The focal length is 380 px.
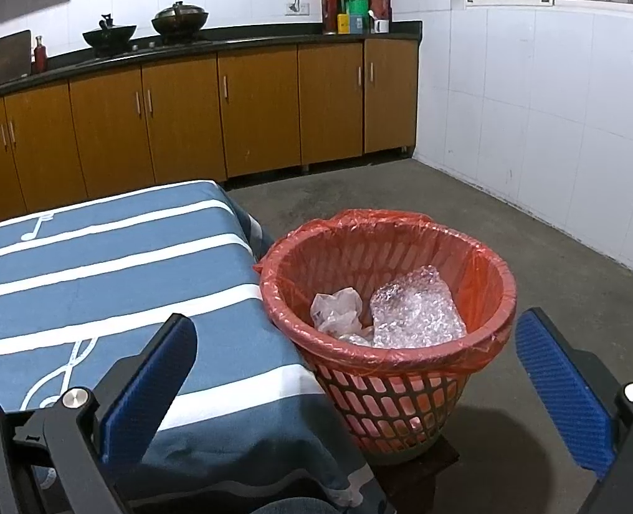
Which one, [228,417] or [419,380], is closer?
[228,417]

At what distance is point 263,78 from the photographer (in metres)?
1.761

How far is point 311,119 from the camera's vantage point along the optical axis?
1963mm

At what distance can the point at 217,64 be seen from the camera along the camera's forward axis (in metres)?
1.640

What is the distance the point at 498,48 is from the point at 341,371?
5.779 ft

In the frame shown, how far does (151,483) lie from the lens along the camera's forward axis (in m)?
0.241

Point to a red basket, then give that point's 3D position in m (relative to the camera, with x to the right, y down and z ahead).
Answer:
(389, 364), at (0.059, 0.090, 0.308)

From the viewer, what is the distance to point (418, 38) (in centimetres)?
193.1

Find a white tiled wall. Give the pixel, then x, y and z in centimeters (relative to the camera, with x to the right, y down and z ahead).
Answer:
[607,123], at (109.8, -47.4, 108.2)

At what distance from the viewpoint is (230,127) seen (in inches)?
71.74

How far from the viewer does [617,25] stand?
0.883 m

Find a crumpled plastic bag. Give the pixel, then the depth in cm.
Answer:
(336,308), 45.3 cm

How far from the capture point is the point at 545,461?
62.2 cm

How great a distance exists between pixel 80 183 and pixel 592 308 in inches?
87.85

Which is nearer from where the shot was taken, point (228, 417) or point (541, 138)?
point (228, 417)

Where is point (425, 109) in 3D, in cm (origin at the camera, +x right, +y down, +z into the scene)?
(64.3, -87.1, 210.6)

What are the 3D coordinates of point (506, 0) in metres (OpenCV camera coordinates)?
(0.883, -1.195, 1.354)

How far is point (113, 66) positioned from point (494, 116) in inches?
73.05

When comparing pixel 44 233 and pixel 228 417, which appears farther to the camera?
pixel 44 233

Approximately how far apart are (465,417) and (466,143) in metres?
1.542
